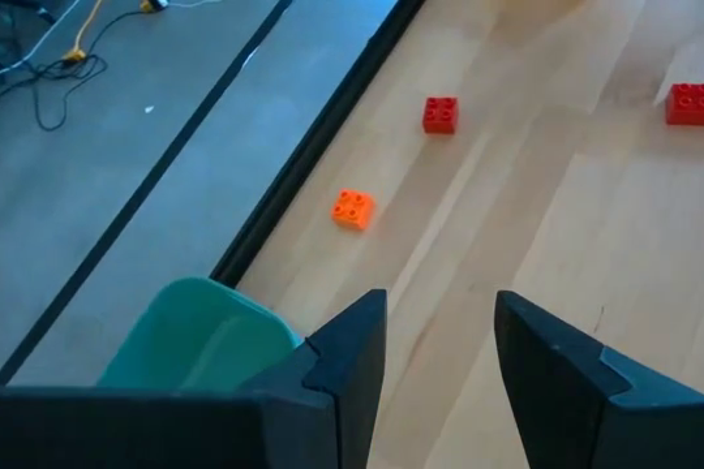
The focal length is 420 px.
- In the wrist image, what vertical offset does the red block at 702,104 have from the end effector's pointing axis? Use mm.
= 40 up
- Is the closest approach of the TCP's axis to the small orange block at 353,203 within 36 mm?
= no
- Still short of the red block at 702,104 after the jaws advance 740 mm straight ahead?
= no
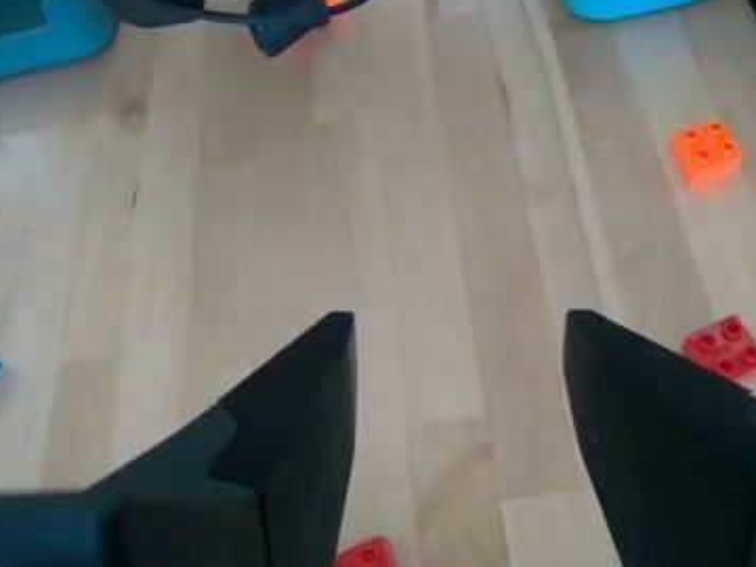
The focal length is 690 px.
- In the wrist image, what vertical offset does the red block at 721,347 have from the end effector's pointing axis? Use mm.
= 140 down
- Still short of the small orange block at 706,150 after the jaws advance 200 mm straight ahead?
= yes
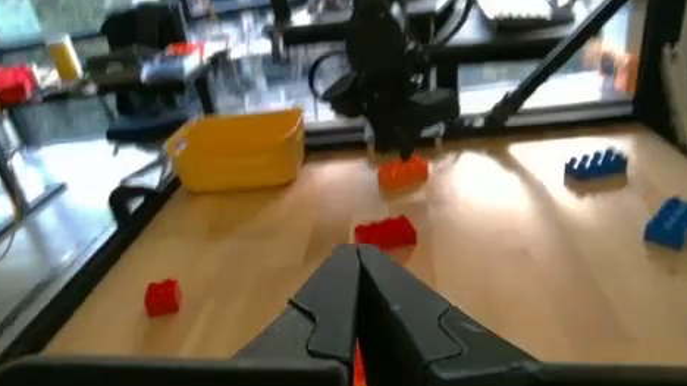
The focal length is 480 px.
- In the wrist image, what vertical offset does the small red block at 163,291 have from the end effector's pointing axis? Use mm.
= 217 down
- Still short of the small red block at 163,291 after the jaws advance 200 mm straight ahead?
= yes
